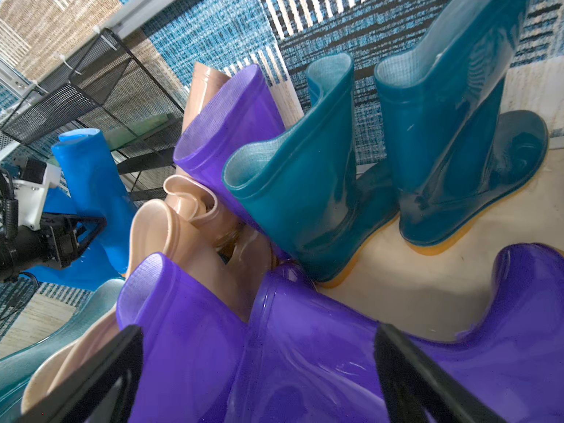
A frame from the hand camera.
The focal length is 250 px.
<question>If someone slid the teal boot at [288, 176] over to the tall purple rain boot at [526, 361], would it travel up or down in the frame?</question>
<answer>Down.</answer>
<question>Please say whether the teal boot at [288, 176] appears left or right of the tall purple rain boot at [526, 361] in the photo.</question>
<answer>Left.</answer>
